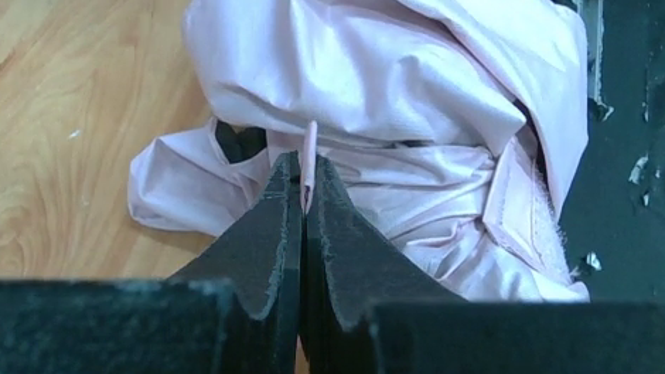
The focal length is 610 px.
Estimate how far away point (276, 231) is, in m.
0.097
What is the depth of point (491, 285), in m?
0.134
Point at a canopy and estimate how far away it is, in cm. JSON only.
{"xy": [408, 48], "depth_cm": 14.3}
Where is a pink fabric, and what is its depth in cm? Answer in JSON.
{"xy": [310, 155], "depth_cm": 13.7}
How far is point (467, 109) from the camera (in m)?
0.141
